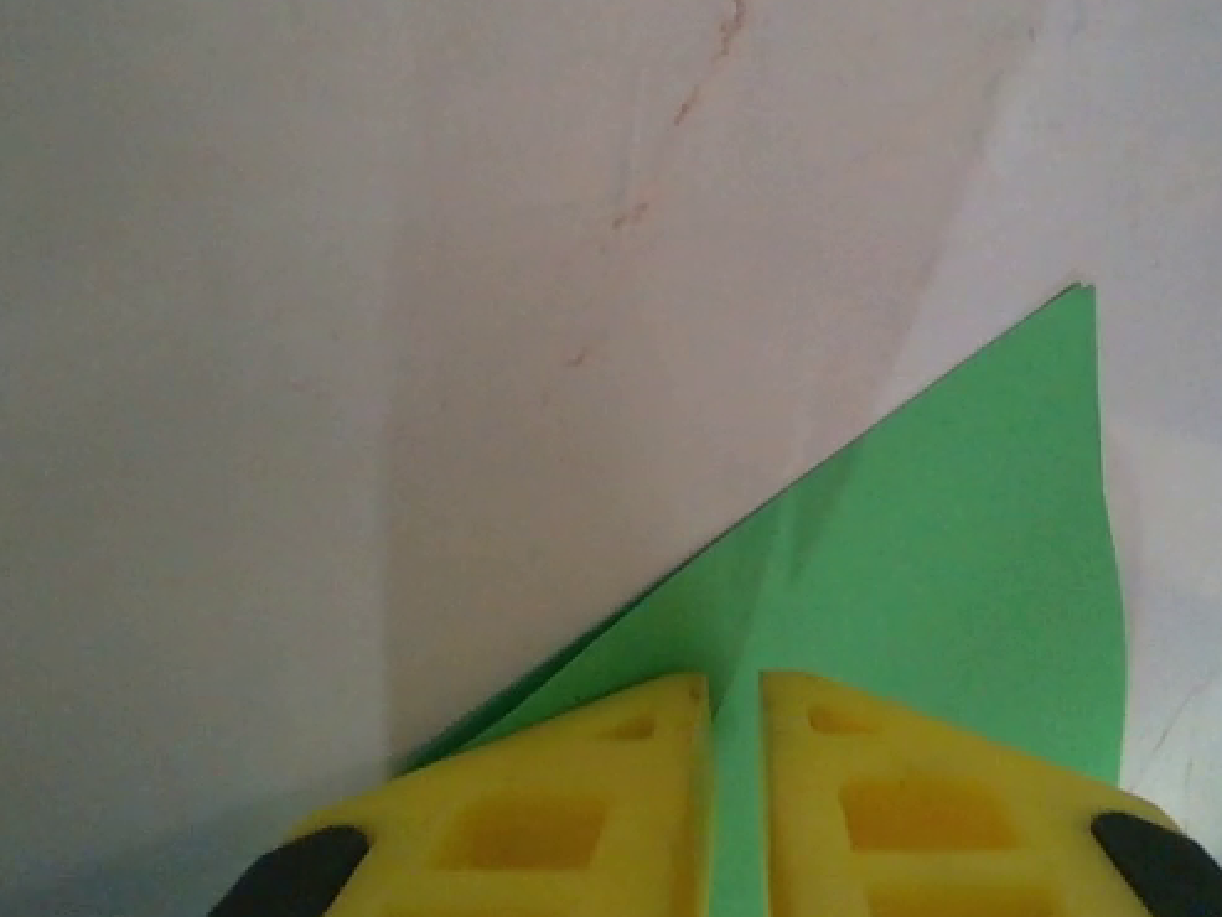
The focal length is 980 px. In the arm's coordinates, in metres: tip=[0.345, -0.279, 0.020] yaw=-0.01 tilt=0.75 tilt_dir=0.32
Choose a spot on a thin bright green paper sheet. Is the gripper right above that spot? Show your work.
Thin bright green paper sheet: pixel (933, 571)
Going straight down, the gripper lands at: (716, 714)
Offset right in the image ≈ 0.033 m
Offset up in the image ≈ 0.004 m
Image right, in the arm's axes = (cos(yaw), sin(yaw)) = (cos(-0.01), sin(-0.01)) = (1.000, -0.010)
Image up, in the arm's axes = (-sin(yaw), cos(yaw)) = (0.010, 1.000)
Move = offset right * image right + offset up * image up = 0.033 * (1.000, -0.010) + 0.004 * (0.010, 1.000) = (0.033, 0.004) m
Goal = tip + move = (0.345, -0.279) + (0.033, 0.004) = (0.378, -0.275) m
Length of the move = sqrt(0.033^2 + 0.004^2) = 0.033 m
Lined up (within 0.02 m)? 0.033 >= 0.02, so no
